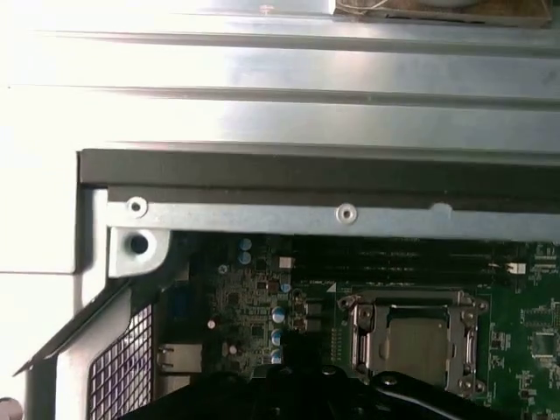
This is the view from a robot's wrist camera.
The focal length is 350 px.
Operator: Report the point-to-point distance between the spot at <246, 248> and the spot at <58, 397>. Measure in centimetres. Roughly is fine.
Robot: Somewhere around 14 centimetres.
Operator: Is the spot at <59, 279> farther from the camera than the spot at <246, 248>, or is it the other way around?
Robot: The spot at <246, 248> is the farther one.
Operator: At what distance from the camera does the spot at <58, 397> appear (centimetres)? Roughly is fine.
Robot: About 10 centimetres from the camera.
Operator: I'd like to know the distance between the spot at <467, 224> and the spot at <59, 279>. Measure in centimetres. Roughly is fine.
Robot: Close to 10 centimetres.
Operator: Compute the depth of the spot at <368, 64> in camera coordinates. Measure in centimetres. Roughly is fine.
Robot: Looks like 26 centimetres.
